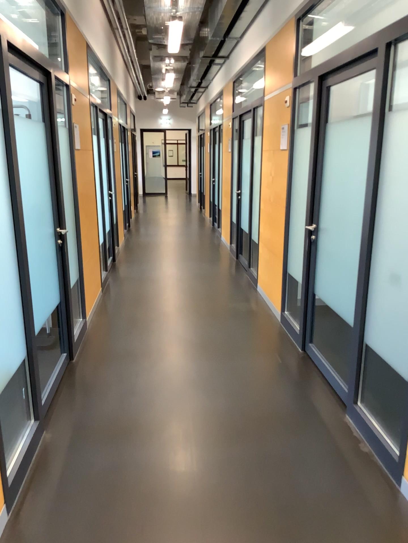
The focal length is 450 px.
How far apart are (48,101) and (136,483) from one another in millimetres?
2346

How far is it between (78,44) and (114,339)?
260 centimetres

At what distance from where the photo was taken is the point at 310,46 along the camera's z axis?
13.6 feet

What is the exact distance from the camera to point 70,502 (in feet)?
6.72

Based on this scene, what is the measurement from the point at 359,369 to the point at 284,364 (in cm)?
84

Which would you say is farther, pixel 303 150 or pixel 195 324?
pixel 195 324

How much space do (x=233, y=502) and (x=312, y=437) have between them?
677mm

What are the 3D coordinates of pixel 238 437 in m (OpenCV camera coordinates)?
(0.20, 0.96, 2.53)

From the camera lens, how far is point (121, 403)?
2.86 metres

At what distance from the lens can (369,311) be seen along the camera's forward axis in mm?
2453

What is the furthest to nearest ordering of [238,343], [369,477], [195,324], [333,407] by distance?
[195,324] > [238,343] > [333,407] > [369,477]

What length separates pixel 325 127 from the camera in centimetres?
323

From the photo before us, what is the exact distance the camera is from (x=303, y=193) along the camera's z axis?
3.35 metres

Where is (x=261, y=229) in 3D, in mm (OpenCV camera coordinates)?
(613, -384, 4742)

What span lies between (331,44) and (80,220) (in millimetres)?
2697

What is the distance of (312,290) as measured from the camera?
137 inches

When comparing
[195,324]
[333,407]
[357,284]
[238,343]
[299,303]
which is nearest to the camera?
[357,284]

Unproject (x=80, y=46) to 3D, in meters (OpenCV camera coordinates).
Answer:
(-1.09, -1.95, 4.02)

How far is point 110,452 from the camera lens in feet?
7.86

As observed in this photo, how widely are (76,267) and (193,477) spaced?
2.32 m

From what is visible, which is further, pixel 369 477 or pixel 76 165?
pixel 76 165

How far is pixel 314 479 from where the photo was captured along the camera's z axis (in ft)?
7.20

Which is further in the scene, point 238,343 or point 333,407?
point 238,343
